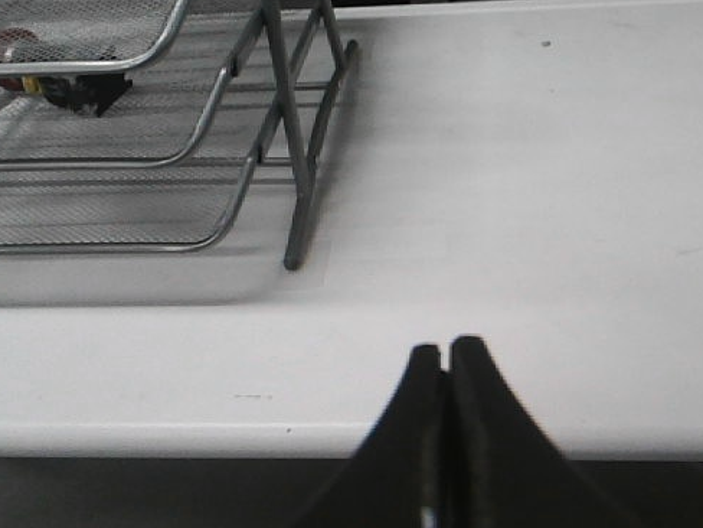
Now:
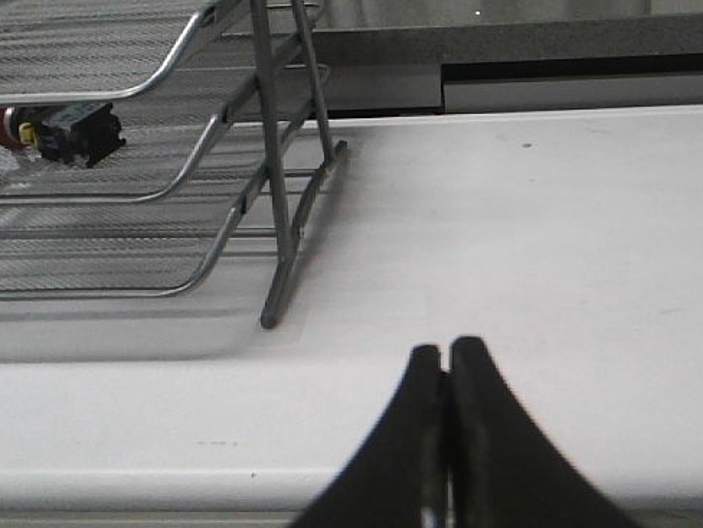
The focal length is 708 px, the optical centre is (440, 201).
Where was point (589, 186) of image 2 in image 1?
[611, 97]
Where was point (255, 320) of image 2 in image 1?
[279, 261]
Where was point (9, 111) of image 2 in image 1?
[9, 53]
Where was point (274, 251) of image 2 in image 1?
[292, 181]
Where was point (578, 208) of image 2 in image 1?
[599, 125]
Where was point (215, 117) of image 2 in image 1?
[224, 71]
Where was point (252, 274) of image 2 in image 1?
[272, 207]
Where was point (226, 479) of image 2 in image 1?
[265, 433]
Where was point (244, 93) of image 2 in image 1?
[250, 36]
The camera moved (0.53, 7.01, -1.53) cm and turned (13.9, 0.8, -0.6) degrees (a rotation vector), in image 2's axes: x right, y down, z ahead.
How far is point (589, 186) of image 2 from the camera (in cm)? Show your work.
In image 1: (611, 97)
Lens distortion: small
Without the rotation = (611, 97) rotated by (-13.9, -0.8, 0.6) degrees = (600, 272)
Parallax in y = 272 - 186 = 86 px
Pixels from centre = 272 - 201 = 71 px
Depth = (focal length * move down - pixels from centre * move ahead) / parallax = (708 * 7.01 - 71 * (-1.53)) / 86 = (4963.08 - (-108.63)) / 86 = 5071.71 / 86 = 59.0 cm
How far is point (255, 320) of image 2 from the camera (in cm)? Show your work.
In image 1: (279, 261)
Lens distortion: small
Without the rotation = (279, 261) rotated by (-13.9, -0.8, 0.6) degrees = (258, 440)
Parallax in y = 440 - 320 = 120 px
Pixels from centre = 440 - 201 = 239 px
Depth = (focal length * move down - pixels from centre * move ahead) / parallax = (708 * 7.01 - 239 * (-1.53)) / 120 = (4963.08 - (-365.67)) / 120 = 5328.75 / 120 = 44.4 cm
